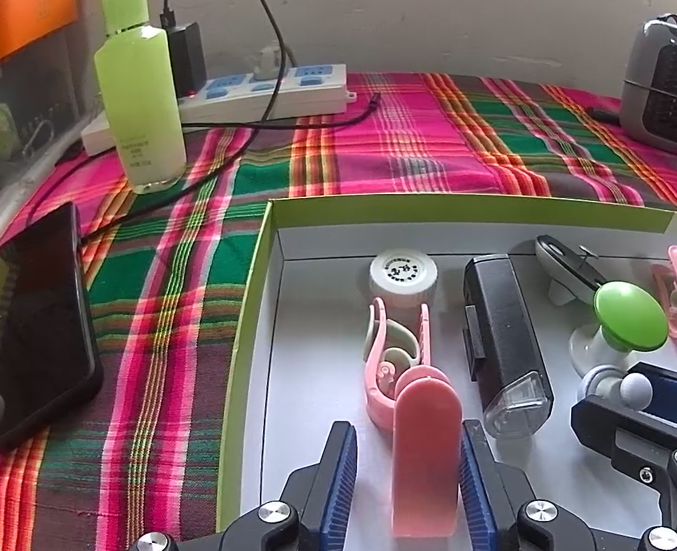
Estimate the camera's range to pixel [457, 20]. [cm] Around 44 cm.
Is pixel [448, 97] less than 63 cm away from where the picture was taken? Yes.
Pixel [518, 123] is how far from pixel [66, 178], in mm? Around 405 mm.
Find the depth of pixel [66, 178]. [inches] Around 12 in.
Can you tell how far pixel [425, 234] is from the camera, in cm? Around 18 cm.
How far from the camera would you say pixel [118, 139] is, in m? Around 0.23 m.
